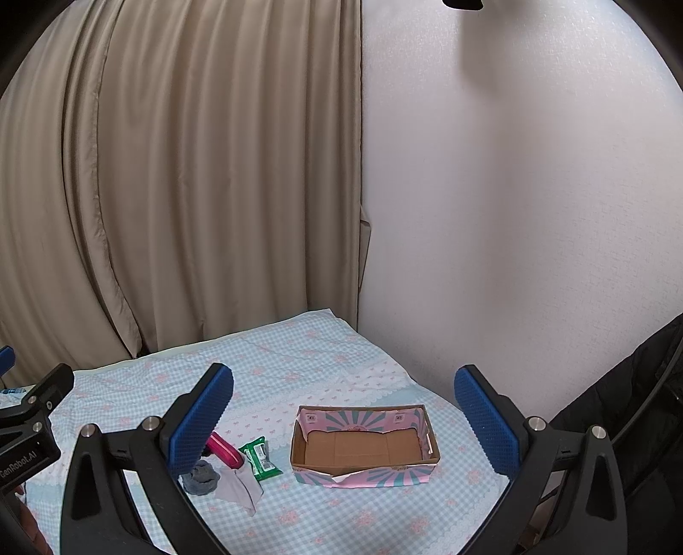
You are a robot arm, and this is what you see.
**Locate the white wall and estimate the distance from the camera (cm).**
(512,213), 56.3 cm

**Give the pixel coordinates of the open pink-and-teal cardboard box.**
(363,448)

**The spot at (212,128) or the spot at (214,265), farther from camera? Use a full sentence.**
Checking the spot at (212,128) against the spot at (214,265), the farther from the camera turns out to be the spot at (214,265).

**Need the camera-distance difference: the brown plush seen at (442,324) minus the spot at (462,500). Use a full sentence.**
There isn't a brown plush in this view.

